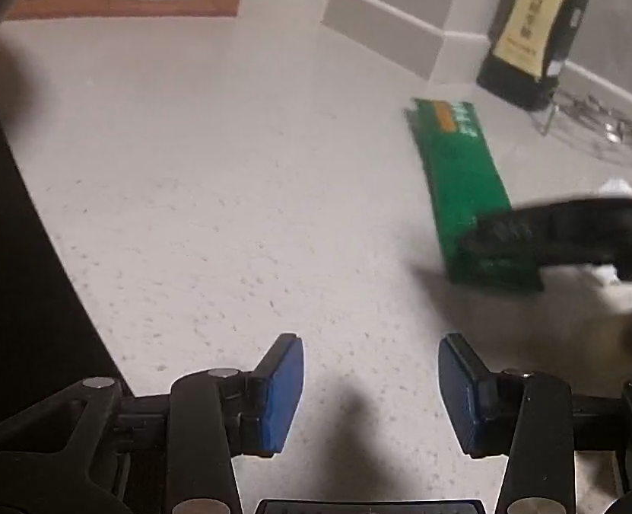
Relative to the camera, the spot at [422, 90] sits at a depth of 579 mm.
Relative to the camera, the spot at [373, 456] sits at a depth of 196 mm.
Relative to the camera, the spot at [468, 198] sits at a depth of 349 mm.
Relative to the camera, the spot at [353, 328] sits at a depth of 252 mm.
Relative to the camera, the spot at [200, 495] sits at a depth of 69 mm.
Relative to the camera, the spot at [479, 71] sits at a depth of 649 mm.
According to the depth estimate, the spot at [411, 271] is 298 mm from the camera.
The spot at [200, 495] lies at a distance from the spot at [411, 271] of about 239 mm.
